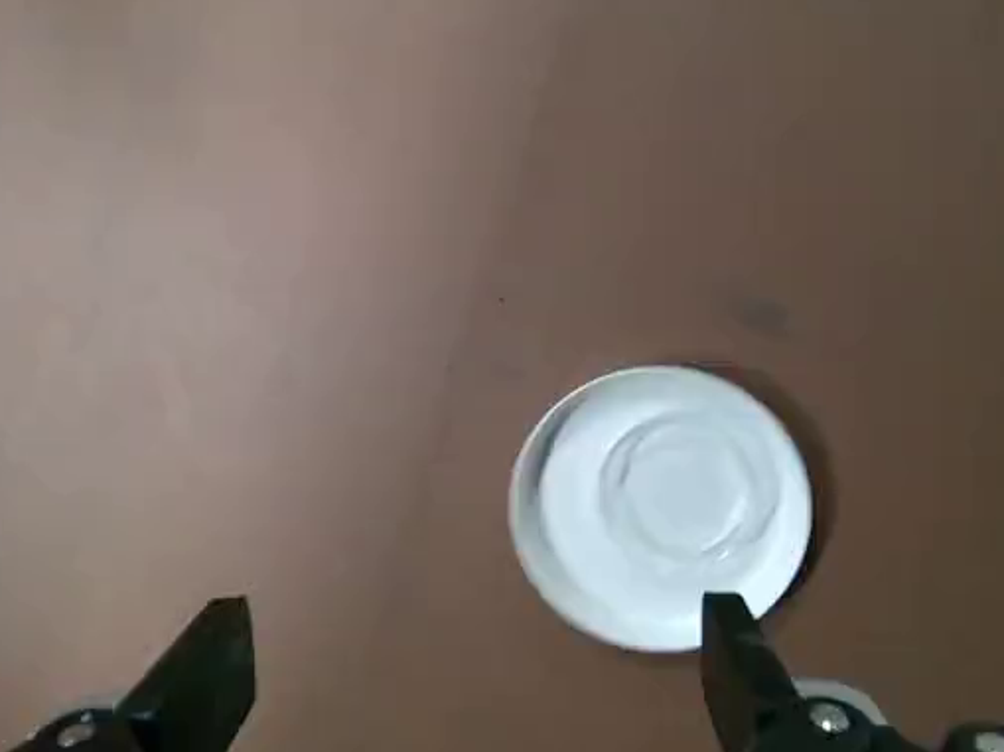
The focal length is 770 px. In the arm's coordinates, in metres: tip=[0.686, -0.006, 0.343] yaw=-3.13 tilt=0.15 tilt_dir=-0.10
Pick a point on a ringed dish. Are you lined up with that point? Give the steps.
Ringed dish: at (661, 504)
Spot straight below the gripper: (592, 364)
Gap right in the picture ≈ 0.044 m
Gap up in the picture ≈ -0.091 m
Picture right, in the arm's axes = (cos(yaw), sin(yaw)) = (cos(-3.13), sin(-3.13)) = (-1.000, -0.012)
Picture up, in the arm's axes = (-sin(yaw), cos(yaw)) = (0.012, -1.000)
Move = gap right * picture right + gap up * picture up = 0.044 * (-1.000, -0.012) + (-0.091) * (0.012, -1.000) = (-0.045, 0.090) m
Target = tip + move = (0.686, -0.006) + (-0.045, 0.090) = (0.641, 0.084) m
Distance to move = sqrt((-0.045)^2 + 0.090^2) = 0.101 m
Lined up (within 0.02 m)? 0.101 >= 0.02, so no
